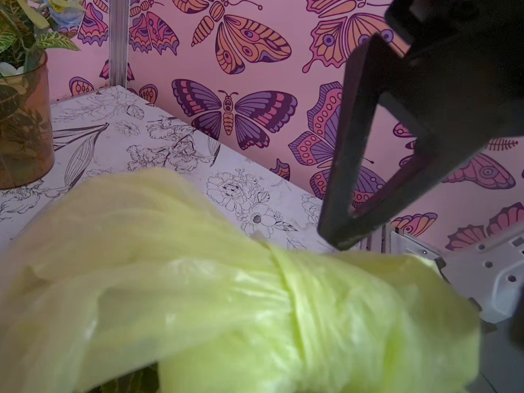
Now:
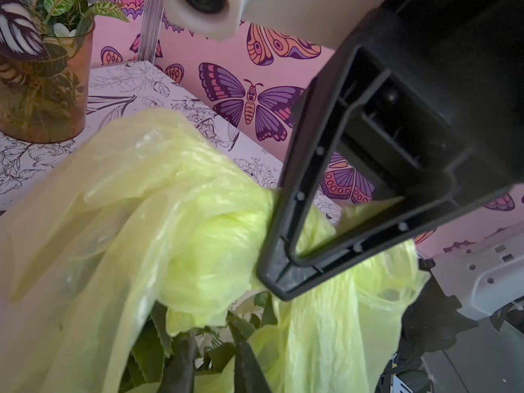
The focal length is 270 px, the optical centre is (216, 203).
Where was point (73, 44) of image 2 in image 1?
[23, 81]
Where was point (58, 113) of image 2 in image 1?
[22, 155]
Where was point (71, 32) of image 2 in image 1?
[18, 69]
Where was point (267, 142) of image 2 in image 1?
[250, 151]
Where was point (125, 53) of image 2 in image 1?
[95, 81]
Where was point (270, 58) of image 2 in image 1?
[241, 66]
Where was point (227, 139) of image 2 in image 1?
[208, 154]
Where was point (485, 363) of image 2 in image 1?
[512, 356]
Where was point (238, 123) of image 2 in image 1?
[218, 135]
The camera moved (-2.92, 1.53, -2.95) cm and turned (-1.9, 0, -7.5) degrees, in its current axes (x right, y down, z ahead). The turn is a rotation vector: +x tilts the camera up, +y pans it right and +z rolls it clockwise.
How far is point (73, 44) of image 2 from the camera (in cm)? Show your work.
Match in image 1: (23, 81)
Lens distortion: small, but non-square pixels can throw off triangulation
Depth by eye ≈ 36.7 cm
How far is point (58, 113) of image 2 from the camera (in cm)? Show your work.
Match in image 1: (22, 155)
Lens distortion: small, but non-square pixels can throw off triangulation
Depth by eye ≈ 43.1 cm
